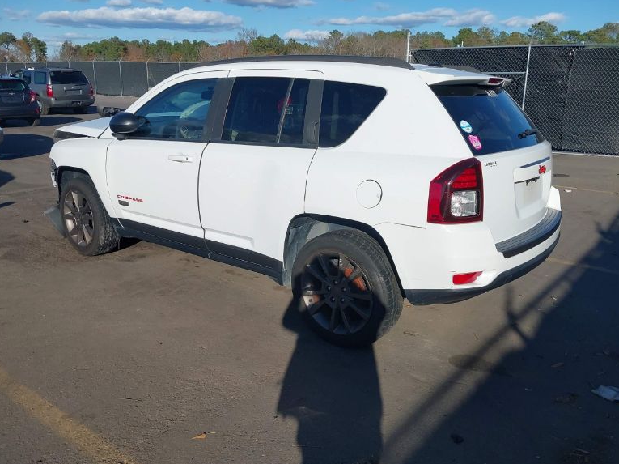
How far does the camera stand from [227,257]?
4706 millimetres

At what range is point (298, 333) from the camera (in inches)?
172

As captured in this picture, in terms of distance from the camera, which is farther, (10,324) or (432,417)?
(10,324)

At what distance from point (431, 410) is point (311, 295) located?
1.26 m

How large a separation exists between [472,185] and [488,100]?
946 millimetres

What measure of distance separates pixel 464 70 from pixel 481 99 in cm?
59

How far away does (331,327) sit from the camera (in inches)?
163

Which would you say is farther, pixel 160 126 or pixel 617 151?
pixel 617 151

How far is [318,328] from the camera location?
13.8 feet

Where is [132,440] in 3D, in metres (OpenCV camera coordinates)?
(-0.96, 1.13, 3.09)

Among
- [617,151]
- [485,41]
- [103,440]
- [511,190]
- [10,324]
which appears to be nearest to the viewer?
[103,440]

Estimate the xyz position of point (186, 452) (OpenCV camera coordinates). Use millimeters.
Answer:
(-649, 1161, 3001)

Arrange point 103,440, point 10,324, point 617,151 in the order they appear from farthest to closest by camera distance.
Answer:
1. point 617,151
2. point 10,324
3. point 103,440

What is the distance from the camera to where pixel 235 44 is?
35189mm

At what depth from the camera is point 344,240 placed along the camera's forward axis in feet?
12.8

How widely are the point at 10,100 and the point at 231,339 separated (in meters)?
16.2

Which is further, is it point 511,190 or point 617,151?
point 617,151

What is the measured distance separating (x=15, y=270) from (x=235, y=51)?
3160cm

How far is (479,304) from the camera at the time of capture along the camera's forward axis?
5.00 meters

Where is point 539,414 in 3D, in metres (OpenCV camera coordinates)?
(1.36, 1.07, 3.35)

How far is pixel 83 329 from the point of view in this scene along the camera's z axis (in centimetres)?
437

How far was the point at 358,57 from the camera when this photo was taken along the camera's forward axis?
432cm

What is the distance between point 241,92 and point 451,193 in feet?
6.58
